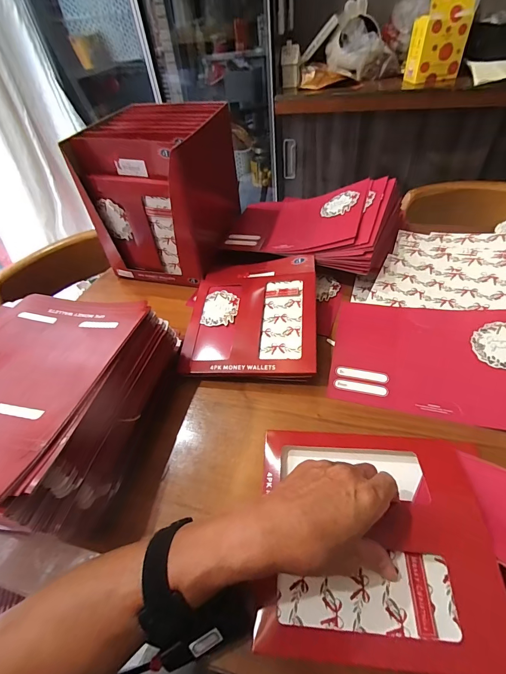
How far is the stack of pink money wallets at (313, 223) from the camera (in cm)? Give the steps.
Opposite edges: (233, 227), (399, 227)
Physical size ≈ 30.0 cm
Apparent size = 399 - 233 = 166 px
Focal length ≈ 330 px
Depth = focal length · physical size / apparent size = 330 · 30.0 / 166 = 59.6 cm
